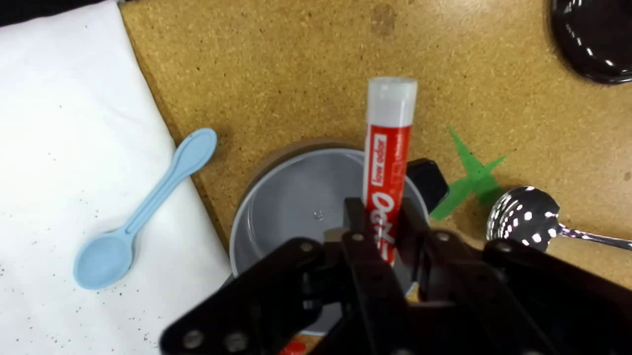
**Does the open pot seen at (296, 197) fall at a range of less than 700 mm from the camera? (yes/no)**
Yes

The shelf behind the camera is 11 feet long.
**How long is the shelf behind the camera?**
11 feet

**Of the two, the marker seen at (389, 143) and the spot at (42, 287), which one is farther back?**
spot at (42, 287)

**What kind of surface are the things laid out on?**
They are on a speckled tan-brown surface, with a white cloth covering the left side.

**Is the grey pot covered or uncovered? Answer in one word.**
Uncovered

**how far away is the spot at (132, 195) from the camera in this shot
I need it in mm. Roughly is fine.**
245

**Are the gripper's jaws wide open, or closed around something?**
Closed around something

